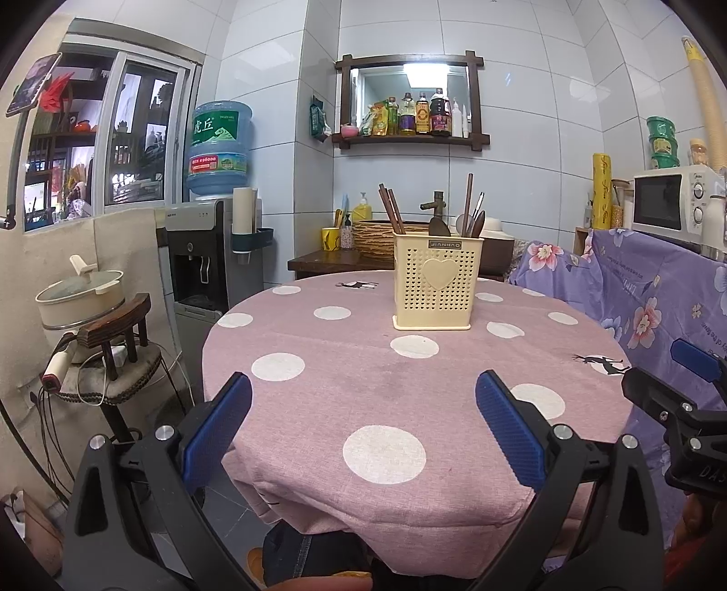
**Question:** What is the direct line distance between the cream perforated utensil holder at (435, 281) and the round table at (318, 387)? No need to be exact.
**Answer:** 240 mm

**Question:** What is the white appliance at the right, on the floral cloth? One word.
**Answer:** Microwave

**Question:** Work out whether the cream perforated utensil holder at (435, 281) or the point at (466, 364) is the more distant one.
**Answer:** the cream perforated utensil holder at (435, 281)

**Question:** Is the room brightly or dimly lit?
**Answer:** Brightly lit

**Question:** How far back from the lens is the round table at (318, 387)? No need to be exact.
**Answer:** 300 mm

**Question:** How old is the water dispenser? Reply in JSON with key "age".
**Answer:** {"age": "can't tell from the photo"}

